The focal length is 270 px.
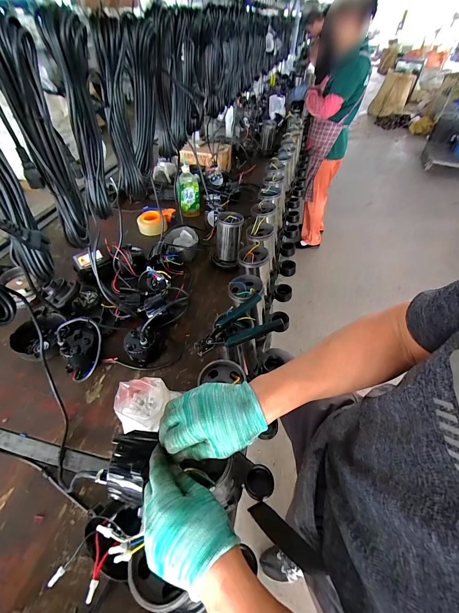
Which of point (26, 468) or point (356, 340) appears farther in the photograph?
point (26, 468)

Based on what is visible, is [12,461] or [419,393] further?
[12,461]

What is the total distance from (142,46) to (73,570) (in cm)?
105.7

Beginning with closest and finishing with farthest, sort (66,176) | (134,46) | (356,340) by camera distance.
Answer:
(356,340)
(66,176)
(134,46)

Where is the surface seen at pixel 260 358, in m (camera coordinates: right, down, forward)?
(0.079, 0.132, 0.676)

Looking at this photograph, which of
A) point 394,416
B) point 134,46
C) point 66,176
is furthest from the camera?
point 134,46

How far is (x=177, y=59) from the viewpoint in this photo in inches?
29.52

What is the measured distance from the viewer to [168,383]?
68.1 centimetres

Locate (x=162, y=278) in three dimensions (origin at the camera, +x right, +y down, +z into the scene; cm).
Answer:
(-20.9, -8.9, 83.0)

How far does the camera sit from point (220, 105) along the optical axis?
3.740 feet

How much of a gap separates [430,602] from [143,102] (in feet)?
3.17

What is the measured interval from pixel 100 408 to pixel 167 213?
79.8 cm

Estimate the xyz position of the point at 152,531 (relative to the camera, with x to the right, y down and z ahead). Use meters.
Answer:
(-0.081, 0.237, 0.280)

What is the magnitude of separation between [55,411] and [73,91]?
0.67 meters

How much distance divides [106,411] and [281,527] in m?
0.45

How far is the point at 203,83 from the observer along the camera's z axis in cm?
91.8

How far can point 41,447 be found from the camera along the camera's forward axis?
0.58m

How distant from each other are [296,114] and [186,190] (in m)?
1.12

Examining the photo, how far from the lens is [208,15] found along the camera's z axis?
823 mm

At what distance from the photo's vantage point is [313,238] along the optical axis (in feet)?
7.60

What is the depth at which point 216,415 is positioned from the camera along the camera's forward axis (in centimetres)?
32.1

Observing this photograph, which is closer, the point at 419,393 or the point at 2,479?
the point at 419,393

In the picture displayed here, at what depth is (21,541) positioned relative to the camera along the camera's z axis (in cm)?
47.6
